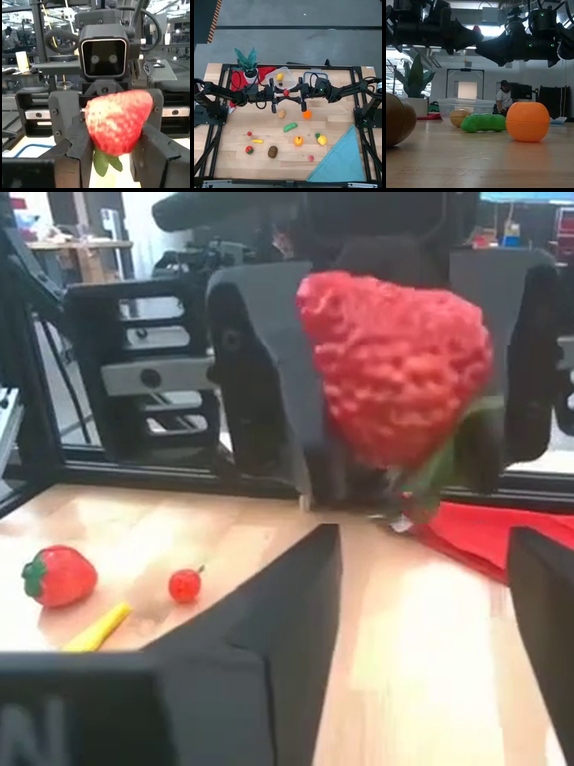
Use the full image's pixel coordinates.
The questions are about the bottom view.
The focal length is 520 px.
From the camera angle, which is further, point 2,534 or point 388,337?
point 2,534

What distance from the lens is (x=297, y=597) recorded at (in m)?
0.075

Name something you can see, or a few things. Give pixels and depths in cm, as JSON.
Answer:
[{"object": "strawberry", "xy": [393, 360], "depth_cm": 8.1}]

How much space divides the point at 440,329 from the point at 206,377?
96 mm

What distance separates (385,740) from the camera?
287 millimetres

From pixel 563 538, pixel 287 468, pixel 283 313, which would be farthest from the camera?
pixel 563 538

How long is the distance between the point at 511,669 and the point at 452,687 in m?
0.044

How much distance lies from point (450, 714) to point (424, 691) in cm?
2.2

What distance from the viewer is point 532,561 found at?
87 millimetres

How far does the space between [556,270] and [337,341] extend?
8.3cm

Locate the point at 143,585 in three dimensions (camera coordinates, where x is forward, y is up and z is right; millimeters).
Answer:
(443, -86, -112)

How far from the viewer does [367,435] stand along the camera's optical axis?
0.281 ft

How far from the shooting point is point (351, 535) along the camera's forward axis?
0.490m

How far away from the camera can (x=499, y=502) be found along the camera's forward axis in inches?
19.75

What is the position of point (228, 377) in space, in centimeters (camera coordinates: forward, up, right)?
(15.0, 2.9, -1.6)

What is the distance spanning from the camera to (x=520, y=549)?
92 millimetres

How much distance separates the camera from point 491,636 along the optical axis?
1.156ft

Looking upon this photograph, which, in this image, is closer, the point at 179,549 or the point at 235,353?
the point at 235,353
